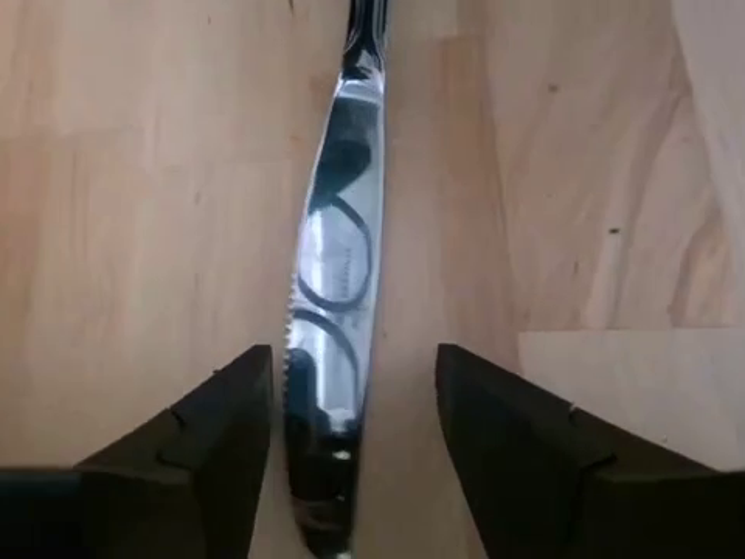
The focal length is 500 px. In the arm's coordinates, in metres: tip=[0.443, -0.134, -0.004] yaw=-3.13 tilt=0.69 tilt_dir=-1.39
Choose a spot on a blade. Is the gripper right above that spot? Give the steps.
Blade: at (336, 281)
Where the gripper would land: (358, 372)
Gap right in the picture ≈ -0.004 m
Gap up in the picture ≈ 0.020 m
Picture right, in the arm's axes = (cos(yaw), sin(yaw)) = (cos(-3.13), sin(-3.13)) = (-1.000, -0.012)
Picture up, in the arm's axes = (-sin(yaw), cos(yaw)) = (0.012, -1.000)
Move = gap right · picture right + gap up · picture up = -0.004 · (-1.000, -0.012) + 0.020 · (0.012, -1.000) = (0.004, -0.020) m
Goal = tip + move = (0.443, -0.134) + (0.004, -0.020) = (0.447, -0.154) m
Distance to move = √(0.004² + (-0.020)²) = 0.02040 m
Lined up (within 0.02 m)? 0.02040 ≥ 0.02, so no
